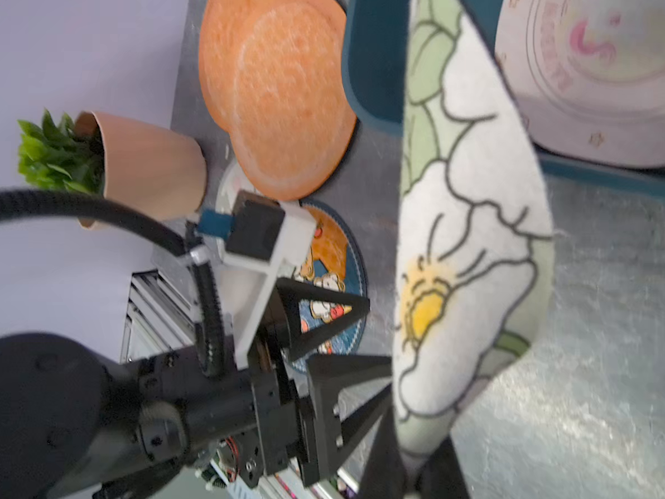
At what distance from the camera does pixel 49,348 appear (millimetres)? 179 millimetres.
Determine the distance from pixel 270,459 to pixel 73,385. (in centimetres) 10.5 centimetres.
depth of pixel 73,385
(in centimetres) 17.3 centimetres.
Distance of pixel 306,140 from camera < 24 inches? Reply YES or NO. YES.
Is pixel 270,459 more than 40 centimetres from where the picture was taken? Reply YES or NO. NO.
